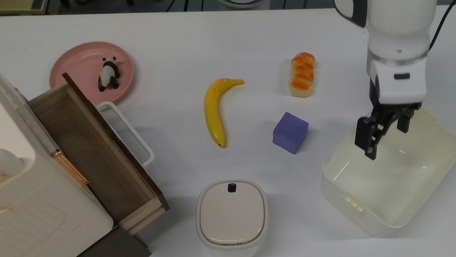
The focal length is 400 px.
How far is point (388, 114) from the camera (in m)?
0.669
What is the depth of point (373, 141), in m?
0.691
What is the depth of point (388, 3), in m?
0.509
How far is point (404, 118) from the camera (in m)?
0.739
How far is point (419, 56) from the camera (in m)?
0.563
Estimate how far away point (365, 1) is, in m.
0.551
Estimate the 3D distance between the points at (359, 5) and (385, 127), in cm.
21.1
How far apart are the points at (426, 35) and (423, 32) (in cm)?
1.7
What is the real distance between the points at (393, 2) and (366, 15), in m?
0.065
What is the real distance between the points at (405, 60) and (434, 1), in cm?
8.3
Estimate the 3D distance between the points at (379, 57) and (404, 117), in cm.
20.1
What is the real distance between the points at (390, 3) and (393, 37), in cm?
5.0
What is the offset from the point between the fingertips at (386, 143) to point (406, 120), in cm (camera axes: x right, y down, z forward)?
3.3, -4.3, -1.3
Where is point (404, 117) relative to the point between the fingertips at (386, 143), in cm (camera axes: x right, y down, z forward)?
3.0, -4.7, -1.2
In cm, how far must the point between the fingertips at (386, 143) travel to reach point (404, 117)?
5.7
